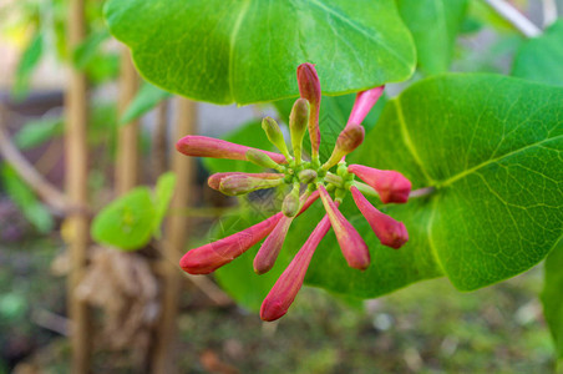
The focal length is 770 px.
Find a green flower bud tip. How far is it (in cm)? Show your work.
Pixel: (275, 136)
Opposite edges: (264, 119), (289, 160)
Apparent size = sqrt((289 - 264)^2 + (160 - 119)^2) = 48 px
Actual size ≈ 1.4 cm
Distance from the camera = focal length * actual size / apparent size = 770 * 1.4 / 48 = 22.5 cm
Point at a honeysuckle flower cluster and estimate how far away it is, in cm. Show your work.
Pixel: (302, 193)
Opposite edges: (192, 273), (381, 91)
Apparent size = sqrt((381 - 192)^2 + (273 - 91)^2) = 262 px
Actual size ≈ 7.6 cm
Distance from the camera = focal length * actual size / apparent size = 770 * 7.6 / 262 = 22.3 cm
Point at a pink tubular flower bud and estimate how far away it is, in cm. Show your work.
Pixel: (217, 148)
Opposite edges: (176, 143), (284, 157)
Apparent size = sqrt((284 - 176)^2 + (157 - 143)^2) = 109 px
Actual size ≈ 3.2 cm
Distance from the camera = focal length * actual size / apparent size = 770 * 3.2 / 109 = 22.6 cm
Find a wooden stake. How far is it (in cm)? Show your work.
Pixel: (127, 129)
Opposite edges: (125, 192), (127, 50)
Apparent size = sqrt((127 - 125)^2 + (192 - 50)^2) = 142 px
Actual size ≈ 11.0 cm
Distance from the camera = focal length * actual size / apparent size = 770 * 11.0 / 142 = 59.6 cm
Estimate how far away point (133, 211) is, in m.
0.406
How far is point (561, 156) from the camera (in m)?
0.240
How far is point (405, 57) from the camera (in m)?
0.256
